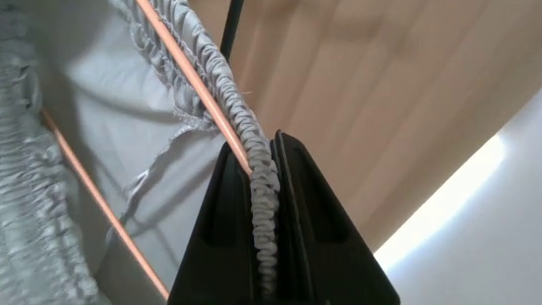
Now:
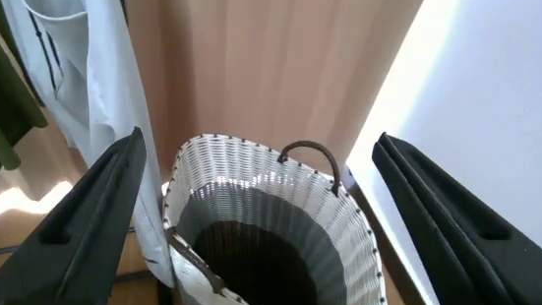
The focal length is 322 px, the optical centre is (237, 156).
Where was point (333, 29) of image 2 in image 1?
[388, 133]
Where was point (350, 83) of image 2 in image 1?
[390, 184]
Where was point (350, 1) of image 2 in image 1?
[410, 115]
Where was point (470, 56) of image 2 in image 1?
[515, 205]
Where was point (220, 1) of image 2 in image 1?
[292, 83]
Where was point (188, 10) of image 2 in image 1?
[261, 82]
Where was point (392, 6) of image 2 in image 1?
[450, 131]
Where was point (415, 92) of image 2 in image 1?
[451, 217]
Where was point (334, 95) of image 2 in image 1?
[371, 190]
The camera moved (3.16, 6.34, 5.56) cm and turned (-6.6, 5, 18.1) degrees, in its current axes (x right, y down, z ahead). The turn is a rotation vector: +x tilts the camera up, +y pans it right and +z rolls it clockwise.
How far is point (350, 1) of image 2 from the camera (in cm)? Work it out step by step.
Match in image 1: (410, 115)
Lens distortion: small
Without the rotation = (410, 115) rotated by (6.6, -5, -18.1) degrees = (354, 32)
Disparity in y = 32 - 1 = 31 px
Pixels from centre = 32 - 156 = -124 px
Depth = (focal length * move down - pixels from centre * move ahead) / disparity = (322 * 6.34 - (-124) * 5.56) / 31 = (2041.48 - (-689.44)) / 31 = 2730.92 / 31 = 88.1 cm
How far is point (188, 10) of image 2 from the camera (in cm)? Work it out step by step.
Match in image 1: (261, 82)
Lens distortion: small
Without the rotation = (261, 82) rotated by (6.6, -5, -18.1) degrees = (203, 43)
Disparity in y = 43 - 10 = 33 px
Pixels from centre = 43 - 156 = -113 px
Depth = (focal length * move down - pixels from centre * move ahead) / disparity = (322 * 6.34 - (-113) * 5.56) / 33 = (2041.48 - (-628.28)) / 33 = 2669.76 / 33 = 80.9 cm
